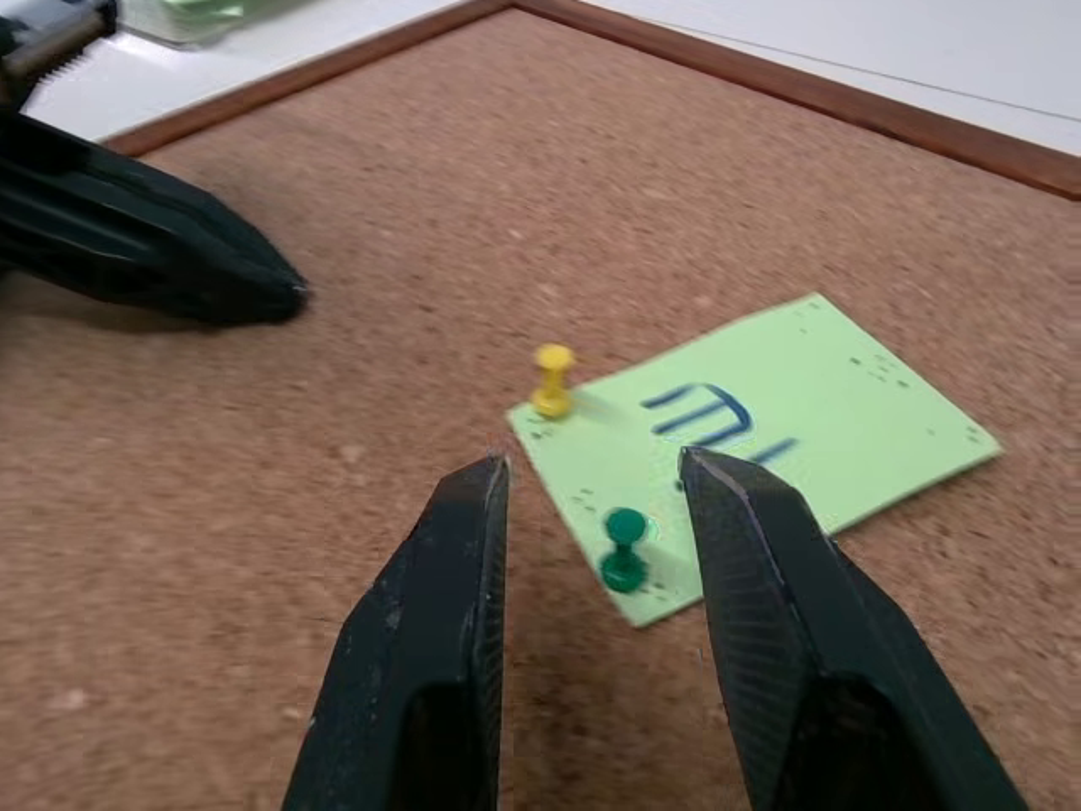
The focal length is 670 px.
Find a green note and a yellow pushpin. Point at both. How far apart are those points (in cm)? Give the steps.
Green note: pixel (789, 389), depth ≈ 13.5 cm
Yellow pushpin: pixel (549, 401), depth ≈ 13.2 cm
Difference in the image plane ≈ 4.9 cm
Depth difference = 13.5 − 13.2 = 0.3 cm
Total distance = √(difference in the image plane² + depth difference²) = √(4.9² + 0.3²) = 4.9 cm
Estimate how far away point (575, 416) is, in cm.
13.4
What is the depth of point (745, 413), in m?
0.132
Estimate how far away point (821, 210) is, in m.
0.175
